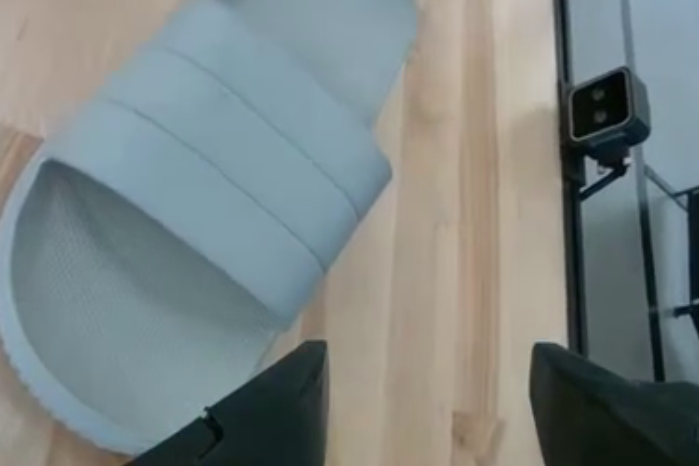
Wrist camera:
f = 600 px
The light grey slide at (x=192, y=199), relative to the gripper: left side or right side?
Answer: left
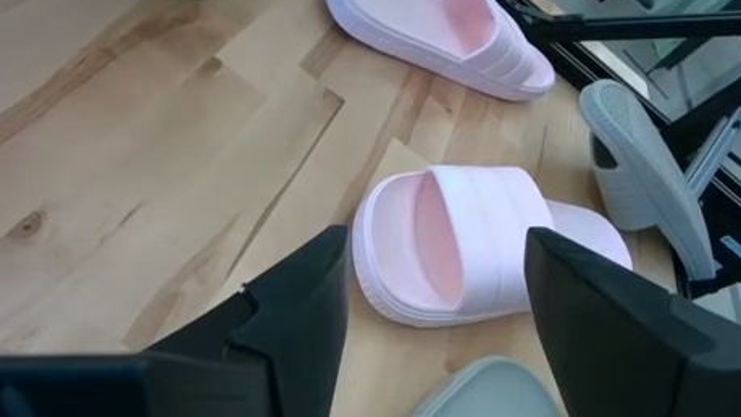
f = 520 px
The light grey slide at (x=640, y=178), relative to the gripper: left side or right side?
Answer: right
